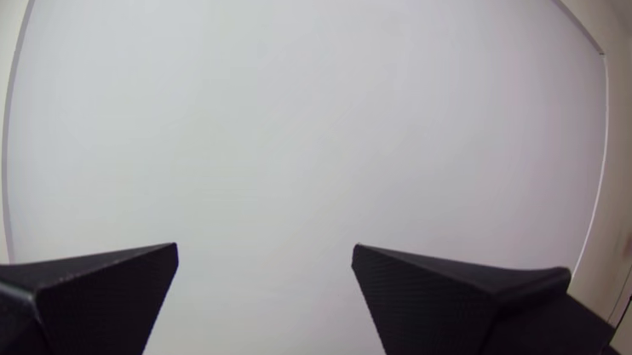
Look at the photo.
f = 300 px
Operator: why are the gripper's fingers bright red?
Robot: they're black, not red
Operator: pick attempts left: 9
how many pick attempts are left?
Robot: 9 attempts
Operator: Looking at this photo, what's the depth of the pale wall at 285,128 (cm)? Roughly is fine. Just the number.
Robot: 51
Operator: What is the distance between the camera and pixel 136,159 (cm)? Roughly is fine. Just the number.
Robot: 47
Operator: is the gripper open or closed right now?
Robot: it's open, with a clear gap between the fingers.
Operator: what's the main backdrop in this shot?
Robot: a big, plain whitish panel or wall
